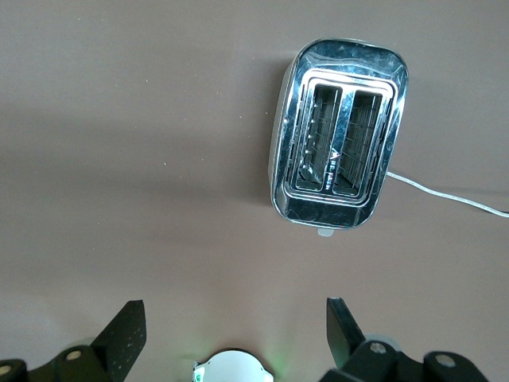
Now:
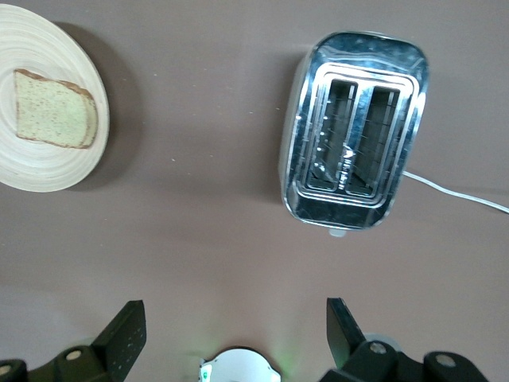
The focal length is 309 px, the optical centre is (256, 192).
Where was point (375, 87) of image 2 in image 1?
[357, 92]
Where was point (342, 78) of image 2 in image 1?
[326, 83]
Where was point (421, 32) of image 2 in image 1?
[402, 39]
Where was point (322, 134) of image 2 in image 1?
[309, 137]
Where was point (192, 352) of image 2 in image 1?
[185, 354]
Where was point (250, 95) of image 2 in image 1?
[239, 100]
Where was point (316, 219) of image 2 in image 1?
[304, 219]
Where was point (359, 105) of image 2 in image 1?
[343, 108]
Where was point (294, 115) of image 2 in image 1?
[281, 119]
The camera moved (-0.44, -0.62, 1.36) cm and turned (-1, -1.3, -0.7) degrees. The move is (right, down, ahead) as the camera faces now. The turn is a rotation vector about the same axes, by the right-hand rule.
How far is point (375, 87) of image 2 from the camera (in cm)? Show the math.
Same point in image 1: (357, 92)
Lens distortion: small
With the camera's turn undone = (357, 92) rotated by (1, 1.3, 0.7) degrees = (367, 87)
Parallax in x = 367 - 375 = -8 px, too small to triangulate
Depth ≈ 36.8 cm
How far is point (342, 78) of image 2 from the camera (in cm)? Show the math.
Same point in image 1: (326, 83)
Lens distortion: small
With the camera's turn undone = (326, 83) rotated by (1, 1.3, 0.7) degrees = (335, 77)
Parallax in x = 335 - 342 = -7 px, too small to triangulate
Depth ≈ 36.5 cm
